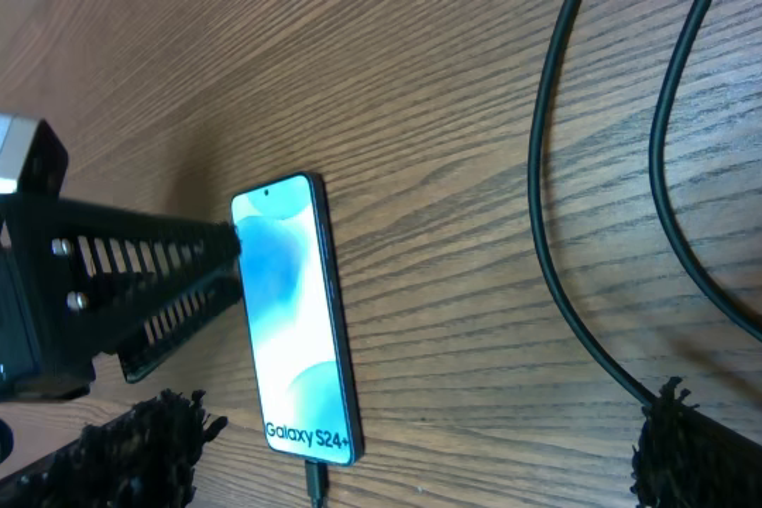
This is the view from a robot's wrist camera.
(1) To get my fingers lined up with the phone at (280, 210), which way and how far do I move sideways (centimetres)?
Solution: Left 8.1 cm.
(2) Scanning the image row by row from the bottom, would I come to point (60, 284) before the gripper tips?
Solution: No.
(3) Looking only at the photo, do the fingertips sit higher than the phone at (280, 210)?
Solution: No.
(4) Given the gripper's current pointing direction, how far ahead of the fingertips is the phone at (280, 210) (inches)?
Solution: ~6.6 in.
